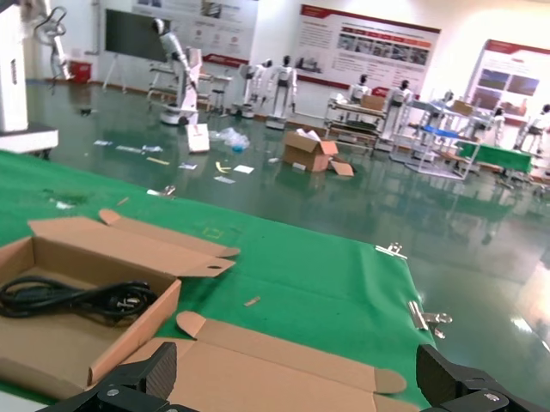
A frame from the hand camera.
**Need depth of the open lid located at <284, 357> from the camera. Give it in m. Reply in plain English.**
The open lid located at <284, 357> appears at a camera distance of 0.44 metres.

**Distance between the surface at <455, 286> and the open lid located at <284, 357> please
Give it in m. Reply in plain English.**
Straight-line distance, the surface at <455, 286> to the open lid located at <284, 357>: 2.40 metres.

**The surface at <455, 286> vs the surface at <516, 253>, which is nearer the lens? Reply in plain English.**
Out of the surface at <455, 286> and the surface at <516, 253>, closest to the camera is the surface at <455, 286>.

**From where this photo was taken, how far away is the surface at <17, 91>, in m? Reply in plain English.**
Looking through the camera, the surface at <17, 91> is about 2.58 metres away.

**Tell me the distance from the viewpoint to the surface at <509, 287>. Give it in m. Reply in plain English.**
The camera is separated from the surface at <509, 287> by 2.56 metres.

**Determine whether the surface at <445, 289> or the surface at <62, 115> is closer to the camera. Reply in plain English.**
Of the surface at <445, 289> and the surface at <62, 115>, nearest the camera position is the surface at <445, 289>.

**Depth reading at the surface at <490, 42>, in m? Reply in plain English.**
Measured from the camera, the surface at <490, 42> is 5.52 metres away.

